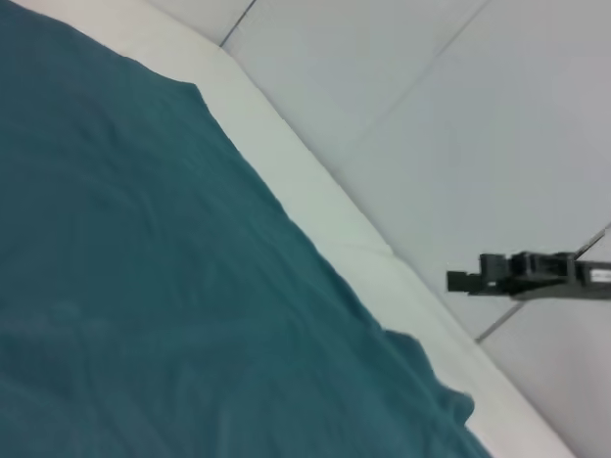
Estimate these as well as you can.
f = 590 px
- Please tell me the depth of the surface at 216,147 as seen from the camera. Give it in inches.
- 27.9 inches
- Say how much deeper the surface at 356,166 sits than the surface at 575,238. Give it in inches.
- 7.6 inches
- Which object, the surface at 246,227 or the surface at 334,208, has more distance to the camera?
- the surface at 334,208
